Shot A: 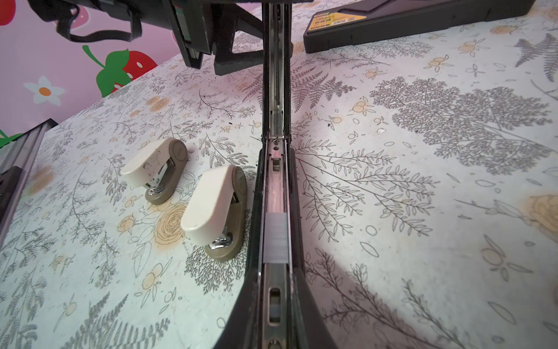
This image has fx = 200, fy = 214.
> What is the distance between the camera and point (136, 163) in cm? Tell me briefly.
Point (136, 163) sits about 17.5 centimeters away.
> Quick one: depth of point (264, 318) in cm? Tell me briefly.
About 6.5 centimeters from the camera.
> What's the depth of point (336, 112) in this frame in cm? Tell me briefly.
About 20.1 centimeters from the camera.
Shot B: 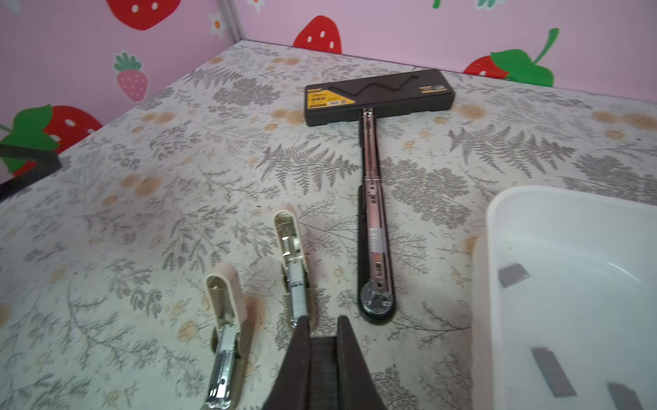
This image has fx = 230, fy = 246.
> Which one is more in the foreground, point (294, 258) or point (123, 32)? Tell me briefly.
Point (294, 258) is closer to the camera.
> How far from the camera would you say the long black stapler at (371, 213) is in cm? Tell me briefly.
About 25.1 centimeters from the camera.
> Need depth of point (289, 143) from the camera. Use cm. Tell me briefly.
The camera is 38.0 centimeters from point (289, 143).
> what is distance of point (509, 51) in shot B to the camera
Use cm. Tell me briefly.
Depth: 42.4 centimeters.
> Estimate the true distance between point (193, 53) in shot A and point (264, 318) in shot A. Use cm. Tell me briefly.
I get 20.0 centimeters.
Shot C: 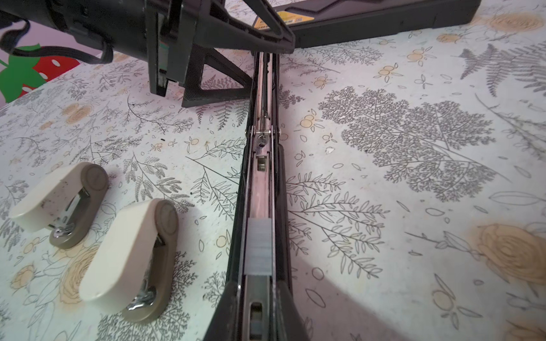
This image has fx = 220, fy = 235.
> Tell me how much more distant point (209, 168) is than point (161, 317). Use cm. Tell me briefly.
About 6.5 centimeters.
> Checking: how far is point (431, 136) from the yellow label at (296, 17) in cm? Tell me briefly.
Close to 21.9 centimeters.
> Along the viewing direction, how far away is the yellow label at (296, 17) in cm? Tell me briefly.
About 28.4 centimeters from the camera.
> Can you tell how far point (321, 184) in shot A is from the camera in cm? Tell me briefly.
Close to 15.4 centimeters.
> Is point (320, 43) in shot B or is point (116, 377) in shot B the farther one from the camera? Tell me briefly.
Point (320, 43) in shot B is farther.
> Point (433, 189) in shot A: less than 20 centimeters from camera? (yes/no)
Yes.
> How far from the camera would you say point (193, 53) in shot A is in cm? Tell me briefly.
It's about 18.0 centimeters away.
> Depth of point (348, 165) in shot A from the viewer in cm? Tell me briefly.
Around 15.7 centimeters.
